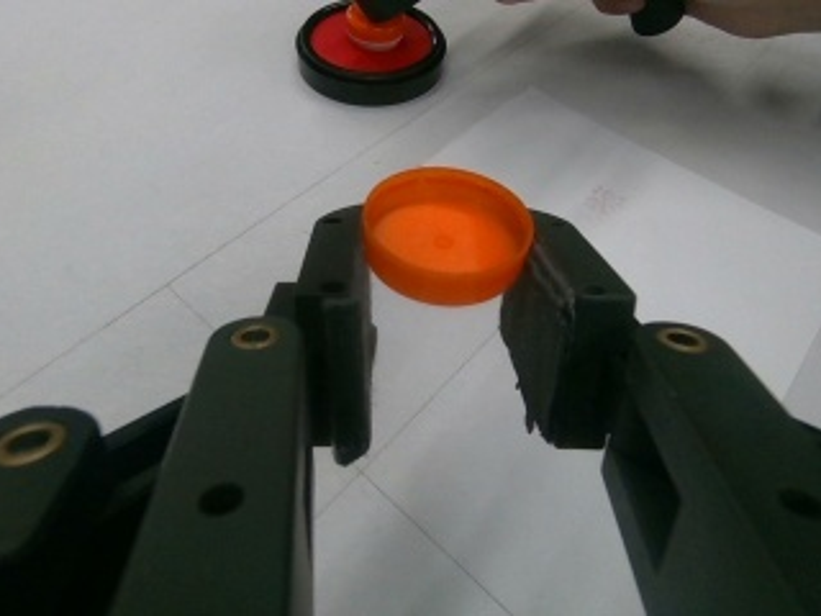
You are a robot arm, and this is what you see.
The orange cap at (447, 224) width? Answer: Approximately 1.3 inches.
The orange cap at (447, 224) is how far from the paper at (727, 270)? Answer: Approximately 5.4 inches.
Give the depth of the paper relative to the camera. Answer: Approximately 7.8 inches.
